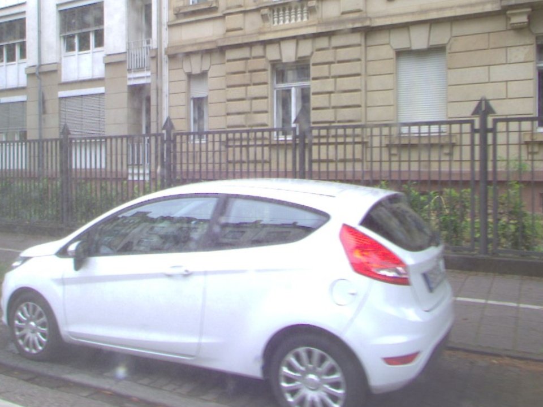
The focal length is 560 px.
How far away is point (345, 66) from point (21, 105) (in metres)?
12.4

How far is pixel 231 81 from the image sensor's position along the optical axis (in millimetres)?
15541

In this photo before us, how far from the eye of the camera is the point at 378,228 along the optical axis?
3.60m

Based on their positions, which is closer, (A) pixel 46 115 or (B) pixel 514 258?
(B) pixel 514 258

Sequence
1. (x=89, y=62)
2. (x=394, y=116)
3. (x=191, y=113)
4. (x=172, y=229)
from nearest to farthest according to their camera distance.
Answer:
(x=172, y=229) < (x=394, y=116) < (x=191, y=113) < (x=89, y=62)

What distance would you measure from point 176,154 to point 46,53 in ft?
38.5

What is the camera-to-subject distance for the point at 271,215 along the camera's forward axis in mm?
4566

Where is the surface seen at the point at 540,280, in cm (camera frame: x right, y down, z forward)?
(324, 88, 731)

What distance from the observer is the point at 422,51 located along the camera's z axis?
13762mm

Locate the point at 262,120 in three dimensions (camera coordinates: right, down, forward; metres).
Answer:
(-0.29, -2.20, 15.22)

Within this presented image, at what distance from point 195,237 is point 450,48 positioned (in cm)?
1002

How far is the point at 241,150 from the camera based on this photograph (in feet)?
50.9

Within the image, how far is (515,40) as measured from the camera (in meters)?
12.8

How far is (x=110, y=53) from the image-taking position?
17.5 metres

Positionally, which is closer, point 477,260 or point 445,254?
point 445,254

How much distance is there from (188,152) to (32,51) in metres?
7.66

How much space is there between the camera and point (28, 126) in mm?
19315

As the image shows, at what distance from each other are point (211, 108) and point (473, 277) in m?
10.3

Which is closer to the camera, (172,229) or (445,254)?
(445,254)

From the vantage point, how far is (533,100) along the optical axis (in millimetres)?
12718

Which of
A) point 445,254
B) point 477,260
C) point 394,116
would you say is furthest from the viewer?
point 394,116

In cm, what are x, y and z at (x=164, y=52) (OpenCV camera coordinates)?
(-333, -450, 1674)

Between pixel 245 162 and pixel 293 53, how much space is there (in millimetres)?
3150
